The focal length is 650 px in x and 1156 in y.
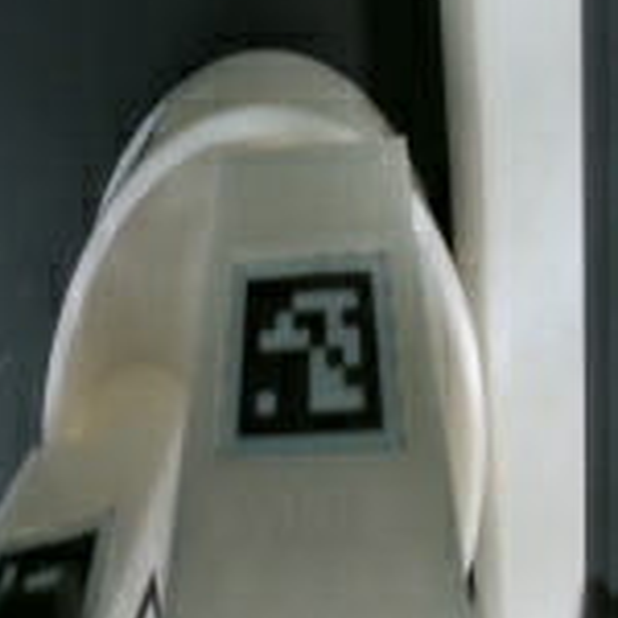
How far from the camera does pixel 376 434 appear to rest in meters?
0.083

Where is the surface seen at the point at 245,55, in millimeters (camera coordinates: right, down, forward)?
(-15, -34, 156)

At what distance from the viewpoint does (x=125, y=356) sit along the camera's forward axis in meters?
0.151

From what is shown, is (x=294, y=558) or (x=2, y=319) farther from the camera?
(x=2, y=319)

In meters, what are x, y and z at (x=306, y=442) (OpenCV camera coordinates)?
(0.000, 0.010, 0.082)

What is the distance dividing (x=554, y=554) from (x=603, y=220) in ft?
0.169

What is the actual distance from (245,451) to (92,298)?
0.241ft

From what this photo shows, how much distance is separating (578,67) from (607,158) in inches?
1.78

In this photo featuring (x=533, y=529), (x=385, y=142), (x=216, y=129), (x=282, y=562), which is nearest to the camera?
(x=282, y=562)

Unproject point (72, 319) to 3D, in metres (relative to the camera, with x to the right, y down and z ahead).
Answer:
(-0.051, 0.001, 0.140)

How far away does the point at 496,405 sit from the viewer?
0.150 meters

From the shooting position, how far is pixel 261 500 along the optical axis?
7.8 centimetres

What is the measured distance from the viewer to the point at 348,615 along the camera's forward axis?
0.236 ft

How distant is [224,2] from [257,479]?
3.64 inches

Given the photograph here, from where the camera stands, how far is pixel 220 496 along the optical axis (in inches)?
3.10

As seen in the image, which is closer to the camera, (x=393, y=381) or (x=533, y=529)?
(x=393, y=381)

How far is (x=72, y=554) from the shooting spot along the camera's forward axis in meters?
0.116

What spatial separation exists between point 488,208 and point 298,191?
2.00 inches

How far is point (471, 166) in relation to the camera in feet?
0.453

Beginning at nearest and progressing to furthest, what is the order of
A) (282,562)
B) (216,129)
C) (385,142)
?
(282,562)
(385,142)
(216,129)

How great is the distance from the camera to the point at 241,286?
0.317ft

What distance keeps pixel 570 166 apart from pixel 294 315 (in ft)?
0.240

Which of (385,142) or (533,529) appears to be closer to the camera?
(385,142)
